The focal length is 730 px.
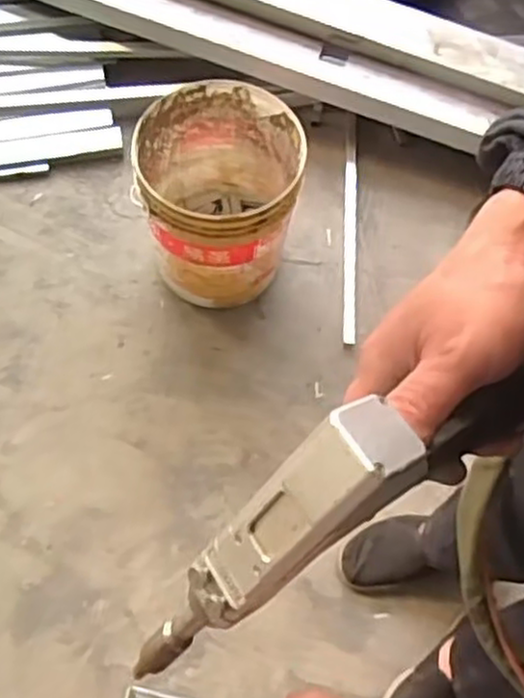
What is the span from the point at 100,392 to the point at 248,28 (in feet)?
2.801

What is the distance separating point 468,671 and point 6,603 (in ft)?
2.378

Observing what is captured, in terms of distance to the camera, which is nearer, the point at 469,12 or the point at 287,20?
the point at 287,20

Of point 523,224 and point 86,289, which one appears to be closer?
point 523,224

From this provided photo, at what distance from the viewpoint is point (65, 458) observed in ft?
4.437

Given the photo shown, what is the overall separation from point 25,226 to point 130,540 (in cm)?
68.0

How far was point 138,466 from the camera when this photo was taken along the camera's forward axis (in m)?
1.359

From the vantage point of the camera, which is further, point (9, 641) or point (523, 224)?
point (9, 641)

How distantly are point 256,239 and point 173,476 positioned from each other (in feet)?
1.499

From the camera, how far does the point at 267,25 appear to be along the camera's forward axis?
5.097 ft

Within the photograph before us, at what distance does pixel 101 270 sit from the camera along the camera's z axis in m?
1.491

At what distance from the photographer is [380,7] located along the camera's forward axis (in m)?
1.530

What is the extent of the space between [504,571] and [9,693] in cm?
78.2

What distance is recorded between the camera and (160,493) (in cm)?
134.6

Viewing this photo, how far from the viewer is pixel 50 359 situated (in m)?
1.426

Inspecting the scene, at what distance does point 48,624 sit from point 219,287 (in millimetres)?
635

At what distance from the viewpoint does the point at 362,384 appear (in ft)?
1.265

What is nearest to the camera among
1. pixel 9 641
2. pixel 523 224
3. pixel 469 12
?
pixel 523 224

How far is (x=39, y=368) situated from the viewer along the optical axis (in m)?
1.418

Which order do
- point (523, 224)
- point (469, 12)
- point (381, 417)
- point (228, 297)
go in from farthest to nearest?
1. point (469, 12)
2. point (228, 297)
3. point (523, 224)
4. point (381, 417)

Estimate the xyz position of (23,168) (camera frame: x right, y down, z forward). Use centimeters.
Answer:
(-53.4, -40.7, 157.8)

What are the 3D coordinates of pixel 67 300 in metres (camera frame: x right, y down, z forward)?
(-0.392, -0.102, 1.463)

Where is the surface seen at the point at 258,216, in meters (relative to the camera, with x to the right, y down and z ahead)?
(-0.006, -0.222, 1.185)
